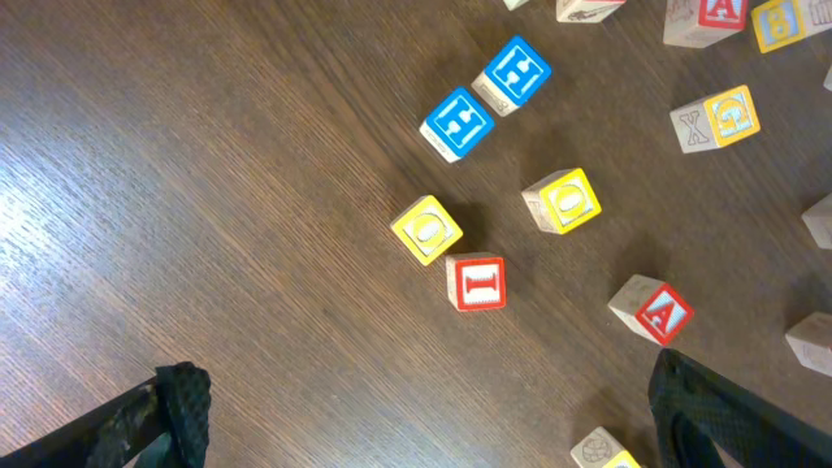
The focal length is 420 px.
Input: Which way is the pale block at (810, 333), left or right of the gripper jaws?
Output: Right.
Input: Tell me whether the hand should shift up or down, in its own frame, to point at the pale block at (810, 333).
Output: Down.
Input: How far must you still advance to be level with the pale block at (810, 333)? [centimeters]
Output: Around 16.5 centimeters.
